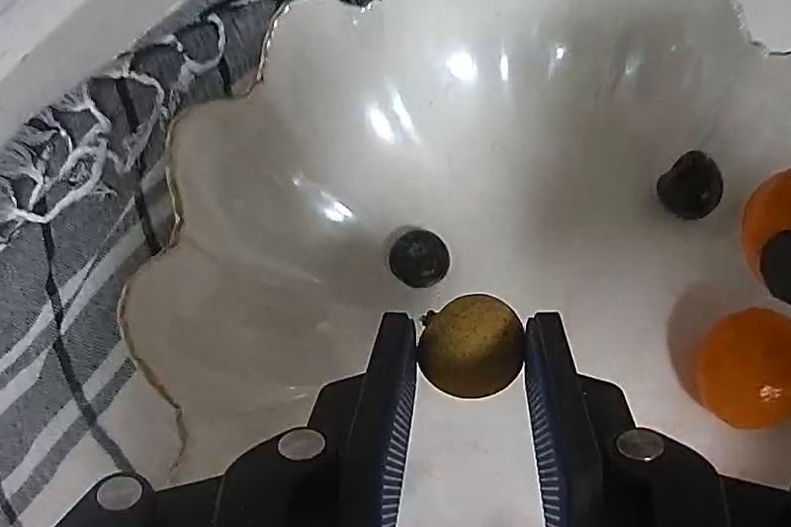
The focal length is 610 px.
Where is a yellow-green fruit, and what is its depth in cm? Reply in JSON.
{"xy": [474, 341], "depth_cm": 11.8}
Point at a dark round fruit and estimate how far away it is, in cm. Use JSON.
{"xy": [693, 185], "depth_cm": 23.8}
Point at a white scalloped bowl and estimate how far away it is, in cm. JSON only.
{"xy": [506, 114], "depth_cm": 25.6}
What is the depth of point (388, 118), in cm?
23.8
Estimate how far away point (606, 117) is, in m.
0.265
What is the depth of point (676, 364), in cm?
21.9
